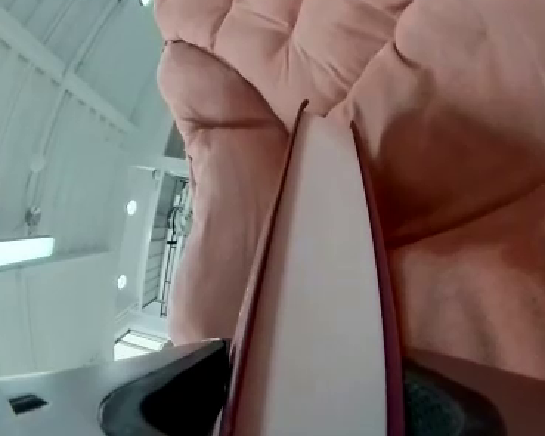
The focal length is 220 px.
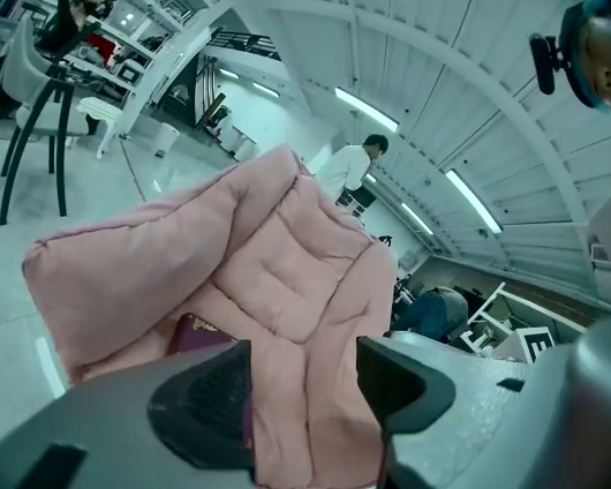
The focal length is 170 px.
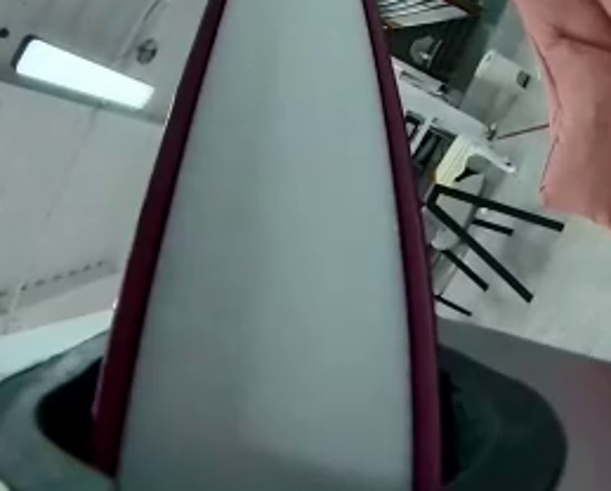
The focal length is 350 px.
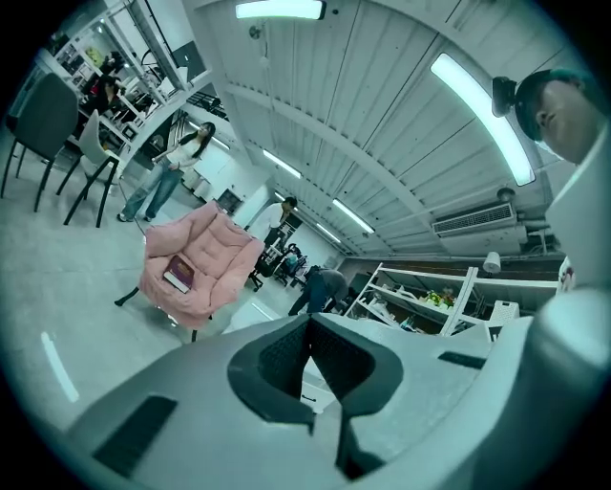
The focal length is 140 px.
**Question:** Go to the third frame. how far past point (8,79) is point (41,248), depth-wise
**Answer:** 1.34 m

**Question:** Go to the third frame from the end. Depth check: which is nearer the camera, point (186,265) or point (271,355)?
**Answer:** point (186,265)

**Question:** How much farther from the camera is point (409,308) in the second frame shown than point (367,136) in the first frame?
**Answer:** 1.28 m

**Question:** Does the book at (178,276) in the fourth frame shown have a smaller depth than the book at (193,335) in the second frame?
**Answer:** nope

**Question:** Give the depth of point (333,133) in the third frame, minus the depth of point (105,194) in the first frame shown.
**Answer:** -2.83 m

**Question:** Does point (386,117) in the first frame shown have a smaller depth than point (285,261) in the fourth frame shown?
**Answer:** yep

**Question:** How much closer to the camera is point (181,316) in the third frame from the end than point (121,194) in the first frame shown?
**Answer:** 2.85 m

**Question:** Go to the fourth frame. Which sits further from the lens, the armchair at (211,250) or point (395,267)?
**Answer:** point (395,267)

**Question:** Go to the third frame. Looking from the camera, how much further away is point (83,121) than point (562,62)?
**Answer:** 1.60 m

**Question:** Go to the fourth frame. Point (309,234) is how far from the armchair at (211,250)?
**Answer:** 4.03 m

